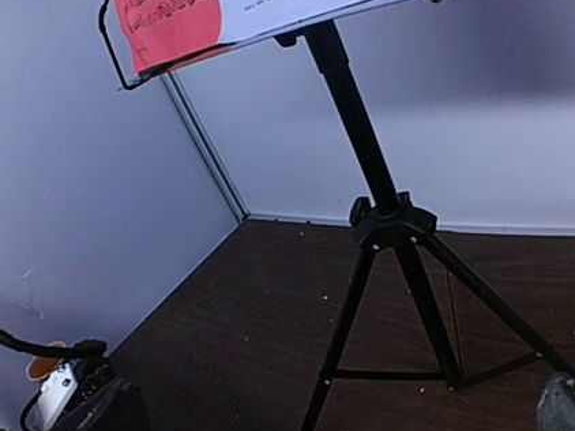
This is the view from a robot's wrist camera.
1. If you covered the right half of this photo with your hand, would most of the tripod at (395, 224) still be visible?
No.
2. From the camera's view, which side of the tripod at (395, 224), left or right, is nearer to the gripper?
Left.
